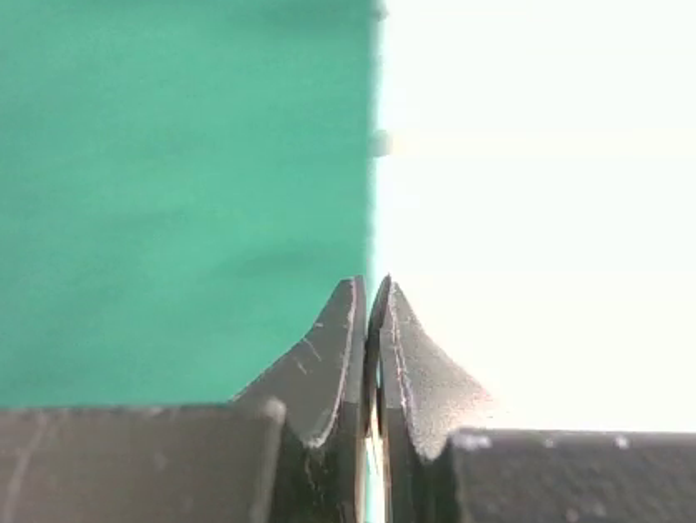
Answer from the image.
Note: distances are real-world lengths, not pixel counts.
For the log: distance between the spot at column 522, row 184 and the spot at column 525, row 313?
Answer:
5.8 cm
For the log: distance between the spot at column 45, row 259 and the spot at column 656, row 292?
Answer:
27.7 cm
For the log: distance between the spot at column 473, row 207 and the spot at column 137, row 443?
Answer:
22.5 cm
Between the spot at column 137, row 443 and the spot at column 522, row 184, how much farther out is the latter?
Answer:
20.5 cm
